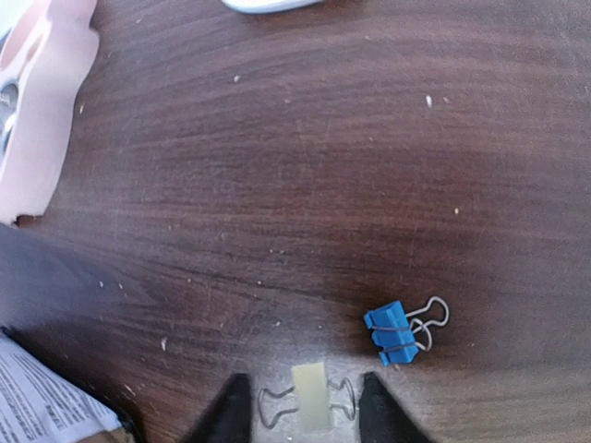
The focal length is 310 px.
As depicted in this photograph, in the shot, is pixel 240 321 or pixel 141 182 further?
pixel 141 182

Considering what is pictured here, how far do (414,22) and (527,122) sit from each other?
0.263 feet

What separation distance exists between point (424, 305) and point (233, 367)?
10.2 cm

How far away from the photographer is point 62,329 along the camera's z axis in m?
0.20

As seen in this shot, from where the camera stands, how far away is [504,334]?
11.5 cm

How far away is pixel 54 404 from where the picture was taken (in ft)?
0.44

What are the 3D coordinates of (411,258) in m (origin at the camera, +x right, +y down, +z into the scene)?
(0.049, 0.017, 0.132)

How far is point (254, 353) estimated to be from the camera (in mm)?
148

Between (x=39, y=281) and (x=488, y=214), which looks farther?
(x=39, y=281)

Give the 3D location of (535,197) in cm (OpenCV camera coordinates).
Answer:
(10.9, -1.0, 11.7)

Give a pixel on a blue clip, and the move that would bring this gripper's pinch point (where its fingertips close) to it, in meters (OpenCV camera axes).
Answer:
(392, 330), offset (0.037, -0.008, 0.029)

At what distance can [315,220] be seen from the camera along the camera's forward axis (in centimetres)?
14.6

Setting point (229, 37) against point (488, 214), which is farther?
point (229, 37)

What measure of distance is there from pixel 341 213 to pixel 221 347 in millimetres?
94

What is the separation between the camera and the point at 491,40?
0.418 feet

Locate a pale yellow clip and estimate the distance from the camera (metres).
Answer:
(311, 396), 0.137 metres

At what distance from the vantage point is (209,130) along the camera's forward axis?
169mm

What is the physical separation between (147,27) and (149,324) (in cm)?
22.6

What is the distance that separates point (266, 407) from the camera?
5.64 inches
